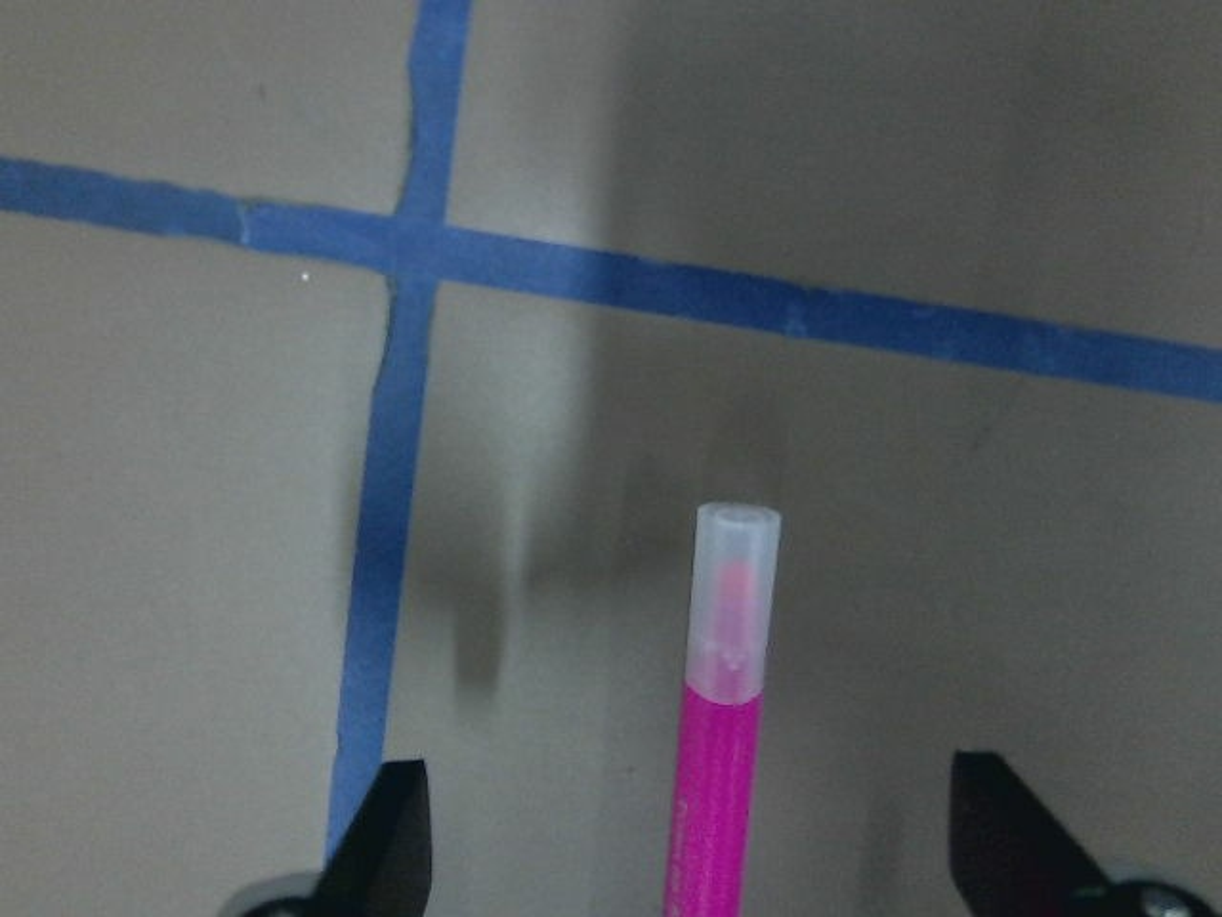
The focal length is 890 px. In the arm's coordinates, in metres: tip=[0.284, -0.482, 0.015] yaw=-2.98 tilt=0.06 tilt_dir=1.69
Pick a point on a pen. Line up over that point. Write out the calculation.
Pen: pixel (724, 767)
Spot straight below the gripper: (677, 722)
Offset right in the image: about 0.009 m
Offset up in the image: about -0.009 m
Image right, in the arm's axes = (cos(yaw), sin(yaw)) = (cos(-2.98), sin(-2.98)) = (-0.987, -0.161)
Image up, in the arm's axes = (-sin(yaw), cos(yaw)) = (0.161, -0.987)
Move = offset right * image right + offset up * image up = 0.009 * (-0.987, -0.161) + (-0.009) * (0.161, -0.987) = (-0.010, 0.007) m
Goal = tip + move = (0.284, -0.482) + (-0.010, 0.007) = (0.274, -0.475) m
Distance to move = sqrt((-0.010)^2 + 0.007^2) = 0.012 m
Lined up already (within 0.02 m)? 0.012 < 0.02, so yes
